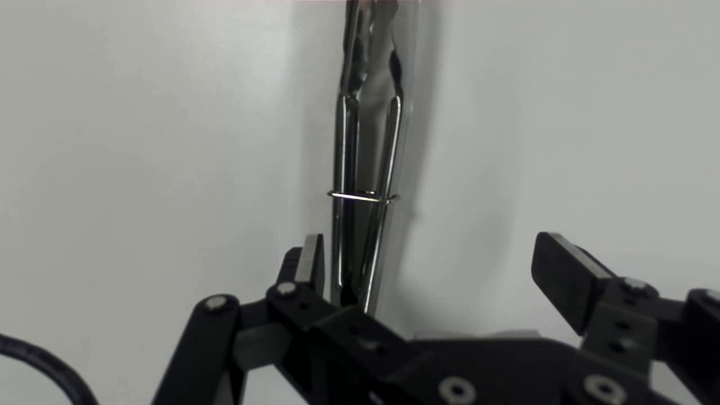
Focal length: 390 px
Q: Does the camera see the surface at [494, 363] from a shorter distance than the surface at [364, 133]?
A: Yes
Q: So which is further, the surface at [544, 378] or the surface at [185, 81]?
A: The surface at [185, 81]
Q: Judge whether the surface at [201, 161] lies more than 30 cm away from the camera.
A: No
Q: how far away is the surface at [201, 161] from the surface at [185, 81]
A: 4.1 cm
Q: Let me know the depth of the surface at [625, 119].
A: 16.1 cm
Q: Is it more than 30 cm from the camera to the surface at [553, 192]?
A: No
